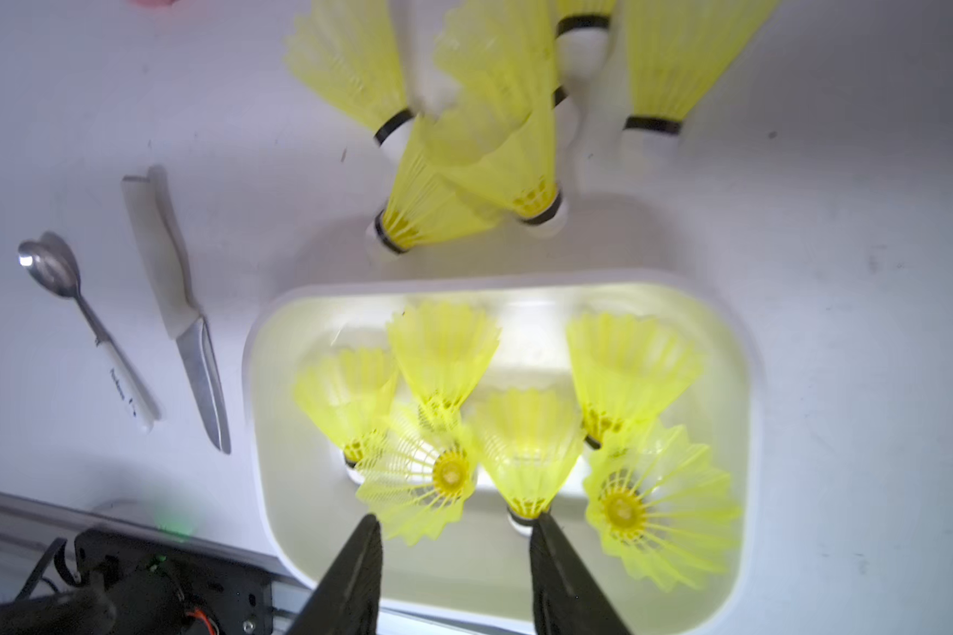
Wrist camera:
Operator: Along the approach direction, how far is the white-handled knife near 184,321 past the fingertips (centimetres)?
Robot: Approximately 18.1 centimetres.
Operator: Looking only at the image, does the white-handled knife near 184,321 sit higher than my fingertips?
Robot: Yes.
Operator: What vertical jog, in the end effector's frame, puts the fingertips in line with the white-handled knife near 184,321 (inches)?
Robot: Shift 1.2 inches down.
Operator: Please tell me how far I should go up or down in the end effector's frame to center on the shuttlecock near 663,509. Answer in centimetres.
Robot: Move the gripper 6.8 centimetres down.
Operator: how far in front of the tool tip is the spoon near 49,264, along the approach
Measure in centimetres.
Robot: 21.4 centimetres ahead.
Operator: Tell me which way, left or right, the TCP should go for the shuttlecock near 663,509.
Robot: Looks like right.
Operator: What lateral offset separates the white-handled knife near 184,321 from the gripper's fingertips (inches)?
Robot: 7.8 inches left, approximately.
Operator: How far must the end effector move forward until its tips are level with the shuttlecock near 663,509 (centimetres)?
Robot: Roughly 6.2 centimetres.
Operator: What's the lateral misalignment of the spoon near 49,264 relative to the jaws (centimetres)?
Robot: It comes to 31.9 centimetres left.
